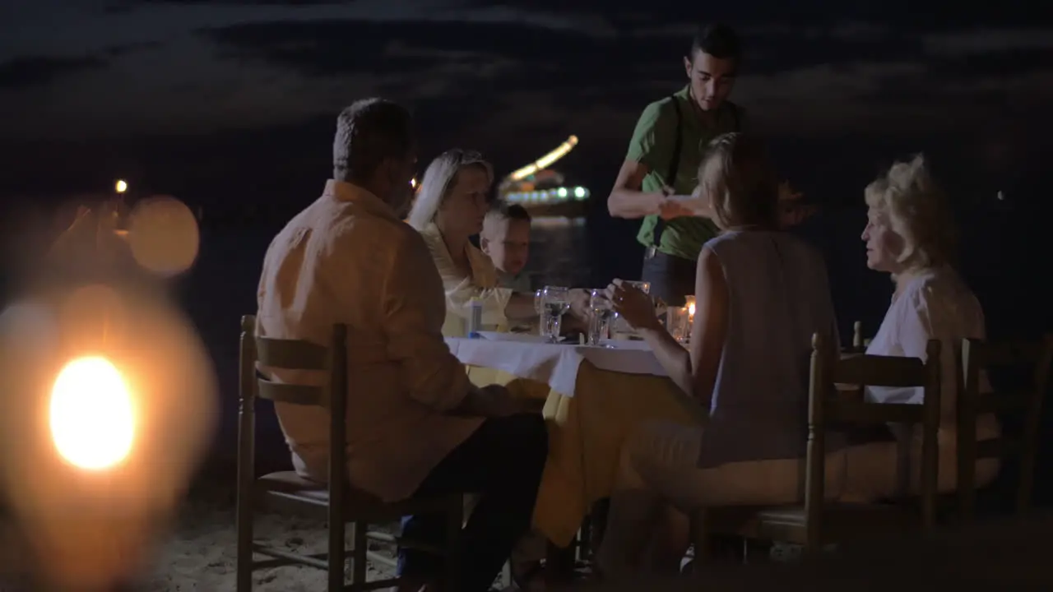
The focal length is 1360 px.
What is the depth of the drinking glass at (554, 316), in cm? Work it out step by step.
Edges: (554, 287), (554, 342)
True size ~ 15.4 cm
Size in the image = 342 - 287 = 55 px
Depth = focal length * true size / size in the image = 1360 * 15.4 / 55 = 380.8 cm
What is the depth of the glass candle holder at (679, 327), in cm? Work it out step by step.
Edges: (680, 306), (680, 343)
True size ~ 10.7 cm
Size in the image = 343 - 306 = 37 px
Depth = focal length * true size / size in the image = 1360 * 10.7 / 37 = 393.3 cm
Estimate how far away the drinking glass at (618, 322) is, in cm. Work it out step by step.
Edges: (634, 280), (623, 339)
True size ~ 16.9 cm
Size in the image = sqrt((634 - 623)**2 + (339 - 280)**2) = 60 px
Depth = focal length * true size / size in the image = 1360 * 16.9 / 60 = 383.1 cm
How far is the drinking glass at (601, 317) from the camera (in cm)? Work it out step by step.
Edges: (600, 288), (600, 346)
True size ~ 15.7 cm
Size in the image = 346 - 288 = 58 px
Depth = focal length * true size / size in the image = 1360 * 15.7 / 58 = 368.1 cm
